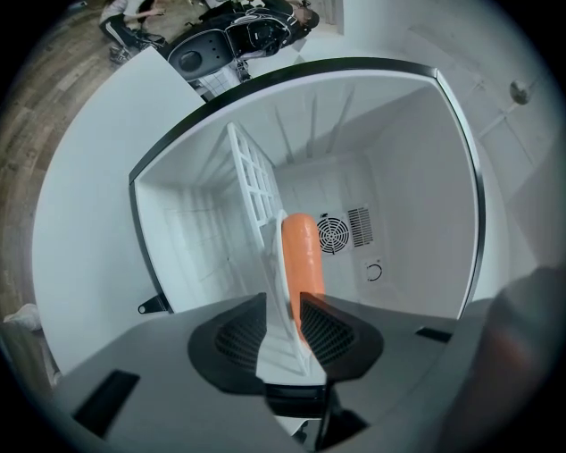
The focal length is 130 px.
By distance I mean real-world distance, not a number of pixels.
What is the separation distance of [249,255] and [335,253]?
21.0cm

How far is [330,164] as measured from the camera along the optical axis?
278 millimetres

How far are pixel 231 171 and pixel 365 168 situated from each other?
283mm

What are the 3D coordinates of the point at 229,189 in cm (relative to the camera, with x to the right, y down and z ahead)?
(-12.9, -8.9, 31.0)

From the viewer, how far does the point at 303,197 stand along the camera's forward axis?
297 millimetres

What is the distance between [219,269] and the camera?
0.893 feet

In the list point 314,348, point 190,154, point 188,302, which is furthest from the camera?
point 188,302

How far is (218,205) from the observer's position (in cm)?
31.2

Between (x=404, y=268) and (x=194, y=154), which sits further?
(x=404, y=268)

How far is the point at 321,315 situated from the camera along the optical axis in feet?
0.259

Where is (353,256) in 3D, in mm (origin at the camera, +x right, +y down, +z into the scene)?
(166, 72, 295)

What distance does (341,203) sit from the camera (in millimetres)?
284

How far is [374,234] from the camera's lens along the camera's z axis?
0.915ft

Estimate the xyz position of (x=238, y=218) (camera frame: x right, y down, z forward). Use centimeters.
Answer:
(-11.0, -2.0, 32.6)

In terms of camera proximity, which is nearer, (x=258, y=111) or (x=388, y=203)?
(x=258, y=111)

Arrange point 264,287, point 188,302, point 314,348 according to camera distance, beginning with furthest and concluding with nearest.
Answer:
point 264,287 > point 188,302 > point 314,348

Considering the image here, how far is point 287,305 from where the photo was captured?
0.125 meters

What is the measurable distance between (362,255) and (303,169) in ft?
0.798

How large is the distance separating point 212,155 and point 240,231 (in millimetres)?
206

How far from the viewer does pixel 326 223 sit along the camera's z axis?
0.969 ft

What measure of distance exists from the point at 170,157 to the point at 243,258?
271mm

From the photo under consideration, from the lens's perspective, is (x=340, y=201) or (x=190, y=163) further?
(x=340, y=201)

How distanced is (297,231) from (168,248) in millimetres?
201
